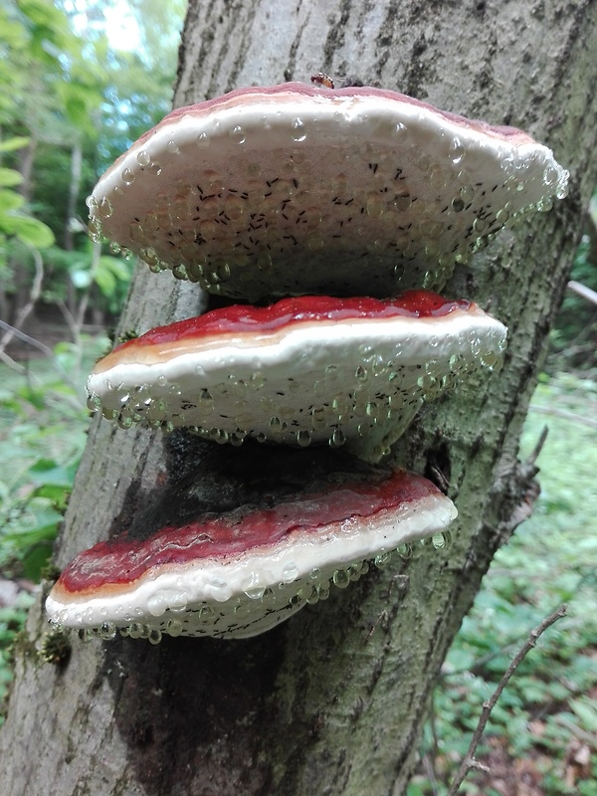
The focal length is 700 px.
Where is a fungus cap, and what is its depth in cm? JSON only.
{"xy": [318, 190], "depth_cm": 25.5}
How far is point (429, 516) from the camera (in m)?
0.269
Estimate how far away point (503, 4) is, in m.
0.356
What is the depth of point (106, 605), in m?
0.247
